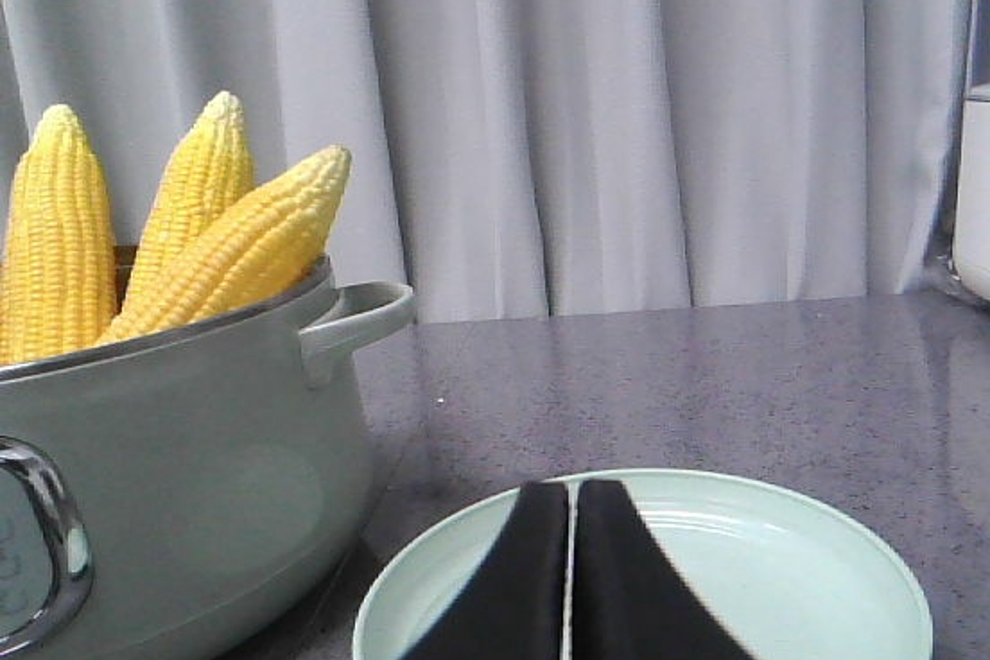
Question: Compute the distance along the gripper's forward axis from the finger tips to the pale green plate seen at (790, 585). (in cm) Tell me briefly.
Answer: About 18.4 cm along the axis.

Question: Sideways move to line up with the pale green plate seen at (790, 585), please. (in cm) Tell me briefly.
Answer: About 8.5 cm right, I think.

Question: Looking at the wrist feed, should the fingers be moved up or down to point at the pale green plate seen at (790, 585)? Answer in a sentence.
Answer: Nudge it down.

